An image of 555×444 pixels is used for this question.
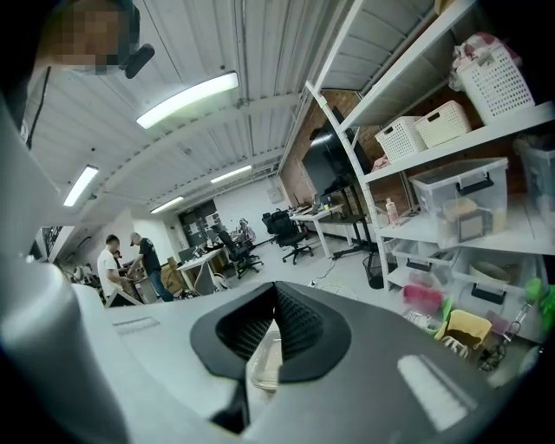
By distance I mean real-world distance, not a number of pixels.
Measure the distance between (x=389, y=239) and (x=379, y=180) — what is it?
0.72 metres

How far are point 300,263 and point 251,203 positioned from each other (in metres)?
3.06

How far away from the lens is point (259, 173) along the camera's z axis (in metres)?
4.62

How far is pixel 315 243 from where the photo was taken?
2864 mm

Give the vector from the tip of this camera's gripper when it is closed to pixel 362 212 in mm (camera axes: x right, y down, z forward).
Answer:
(1039, -122, 1292)

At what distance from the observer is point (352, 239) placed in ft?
6.82

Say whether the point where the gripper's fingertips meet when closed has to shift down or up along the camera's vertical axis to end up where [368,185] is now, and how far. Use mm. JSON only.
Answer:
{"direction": "up", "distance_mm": 294}

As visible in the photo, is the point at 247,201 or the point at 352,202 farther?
the point at 247,201

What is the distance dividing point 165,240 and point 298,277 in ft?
14.81

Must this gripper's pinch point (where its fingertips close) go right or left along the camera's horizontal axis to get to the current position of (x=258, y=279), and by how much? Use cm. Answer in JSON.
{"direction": "left", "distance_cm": 28.2}

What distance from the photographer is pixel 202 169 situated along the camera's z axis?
3.15m

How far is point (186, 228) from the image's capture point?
172.86 inches

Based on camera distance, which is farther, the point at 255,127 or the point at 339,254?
the point at 255,127

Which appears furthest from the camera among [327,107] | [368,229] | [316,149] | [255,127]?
[255,127]

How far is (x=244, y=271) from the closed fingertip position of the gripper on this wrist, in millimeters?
2988

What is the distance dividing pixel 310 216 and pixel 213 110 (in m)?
2.34

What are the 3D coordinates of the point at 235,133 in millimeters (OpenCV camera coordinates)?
(-815, -1740, 2373)

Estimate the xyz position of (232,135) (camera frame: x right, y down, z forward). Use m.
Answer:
(-0.882, -1.713, 2.420)

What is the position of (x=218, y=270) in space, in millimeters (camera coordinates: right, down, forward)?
(-1385, 1273, 2930)

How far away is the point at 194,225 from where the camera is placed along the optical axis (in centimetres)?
442.3

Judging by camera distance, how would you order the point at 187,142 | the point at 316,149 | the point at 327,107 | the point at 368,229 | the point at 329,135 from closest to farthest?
1. the point at 327,107
2. the point at 329,135
3. the point at 316,149
4. the point at 368,229
5. the point at 187,142

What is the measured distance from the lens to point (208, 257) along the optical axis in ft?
6.71

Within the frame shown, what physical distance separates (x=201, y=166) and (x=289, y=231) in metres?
2.70

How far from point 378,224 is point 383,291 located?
2.120ft

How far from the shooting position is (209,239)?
3070 mm

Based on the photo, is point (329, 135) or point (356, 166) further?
point (329, 135)

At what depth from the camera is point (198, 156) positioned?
2551 millimetres
